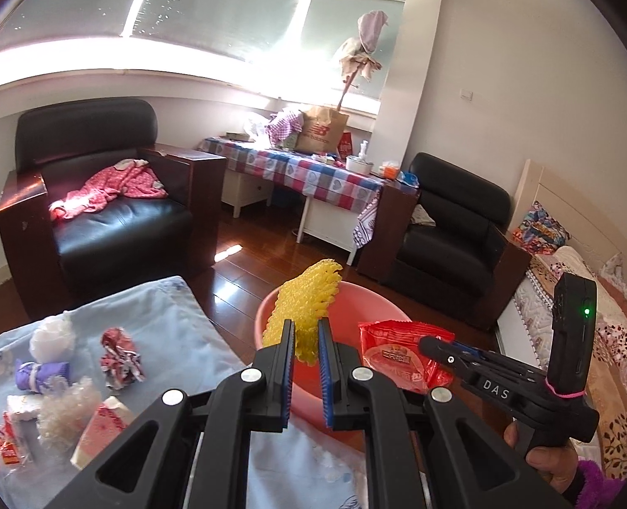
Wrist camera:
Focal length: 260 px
(1) Quick one: depth of the surface at x=176, y=124? Reply in plain English.
Solution: 1286 millimeters from the camera.
(2) The surface at x=381, y=323 is less than 130 millimeters from camera, true?
Solution: no
(3) the surface at x=221, y=162 or the surface at x=117, y=393 nearer to camera
Reply in plain English.
Solution: The surface at x=117, y=393.
